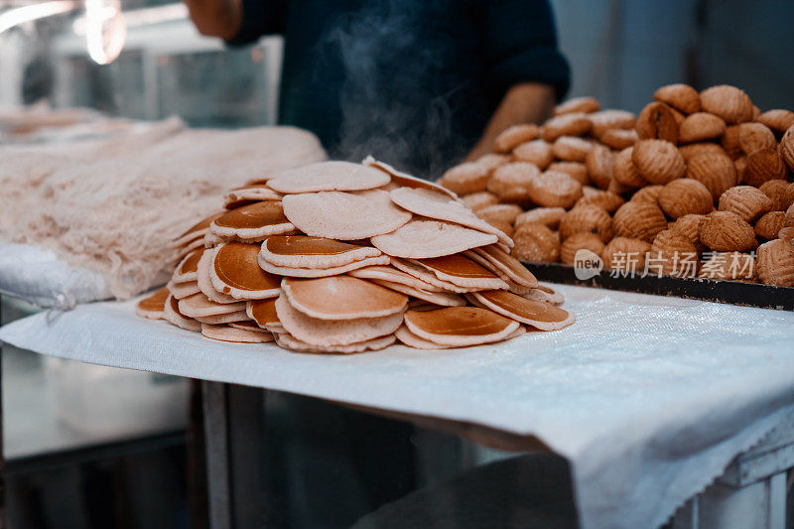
**Question:** Of the two, the stack of pancakes and the point at 577,261, which one is farther back?
(A) the point at 577,261
(B) the stack of pancakes
**Answer:** (A)

**Question:** Of the two, the point at 294,304 and the point at 747,236, which one is farther back?
(A) the point at 294,304
(B) the point at 747,236
**Answer:** (B)

**Question:** Of the two, the point at 178,202 and the small round pancake near 322,270, which one is farther back?
(A) the point at 178,202
(B) the small round pancake near 322,270
**Answer:** (A)

